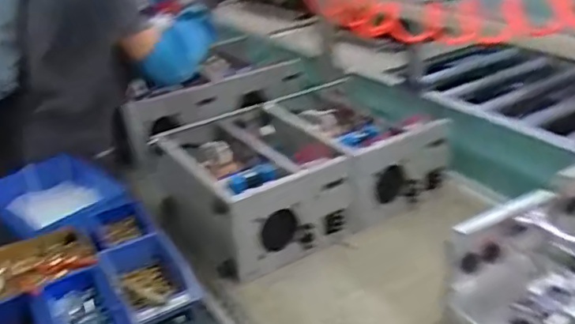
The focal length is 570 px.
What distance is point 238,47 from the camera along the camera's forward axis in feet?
5.909

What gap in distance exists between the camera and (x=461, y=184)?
1.319m

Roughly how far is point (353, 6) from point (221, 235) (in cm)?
68.4

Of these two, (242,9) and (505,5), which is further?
(242,9)

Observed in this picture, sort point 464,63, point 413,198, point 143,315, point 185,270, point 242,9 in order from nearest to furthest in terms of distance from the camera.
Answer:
point 143,315 < point 185,270 < point 413,198 < point 464,63 < point 242,9

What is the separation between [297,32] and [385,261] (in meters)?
1.529

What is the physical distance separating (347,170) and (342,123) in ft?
0.801

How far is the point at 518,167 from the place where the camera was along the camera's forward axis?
1.572m

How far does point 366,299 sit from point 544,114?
1003 mm

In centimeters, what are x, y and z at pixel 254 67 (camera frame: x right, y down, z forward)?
(-9.3, -26.8, 160.8)

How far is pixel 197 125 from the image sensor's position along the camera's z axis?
4.230ft

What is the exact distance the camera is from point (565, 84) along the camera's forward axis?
6.303 ft

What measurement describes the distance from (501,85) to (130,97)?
1234 millimetres

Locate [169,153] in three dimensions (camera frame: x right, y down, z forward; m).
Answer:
(-0.260, -0.018, 1.246)

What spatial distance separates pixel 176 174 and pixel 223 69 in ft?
1.792

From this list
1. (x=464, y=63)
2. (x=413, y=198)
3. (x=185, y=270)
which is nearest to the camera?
(x=185, y=270)

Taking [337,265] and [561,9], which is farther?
[337,265]

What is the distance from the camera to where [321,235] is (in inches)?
43.69

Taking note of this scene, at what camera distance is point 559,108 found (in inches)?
66.26

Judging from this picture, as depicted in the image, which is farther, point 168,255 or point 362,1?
point 362,1

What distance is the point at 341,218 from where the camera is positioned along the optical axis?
3.709 feet

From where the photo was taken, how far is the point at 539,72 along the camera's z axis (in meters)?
1.965

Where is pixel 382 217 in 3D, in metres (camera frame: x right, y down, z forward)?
(0.198, 0.116, 1.179)
